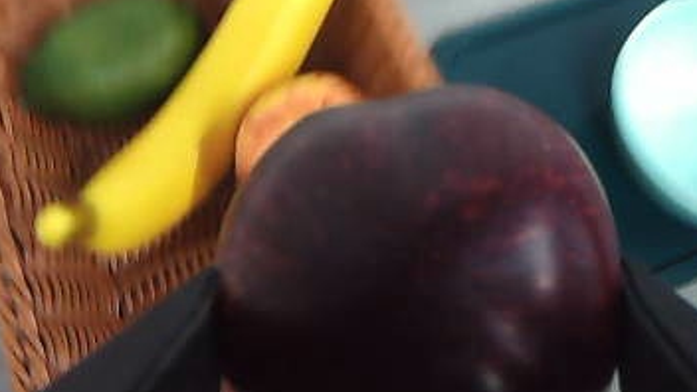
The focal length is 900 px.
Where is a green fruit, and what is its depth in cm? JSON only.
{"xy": [113, 54], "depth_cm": 39.3}
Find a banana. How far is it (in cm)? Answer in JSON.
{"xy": [220, 84], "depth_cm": 39.2}
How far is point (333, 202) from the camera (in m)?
0.105
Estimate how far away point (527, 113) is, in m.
0.119
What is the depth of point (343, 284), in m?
0.101
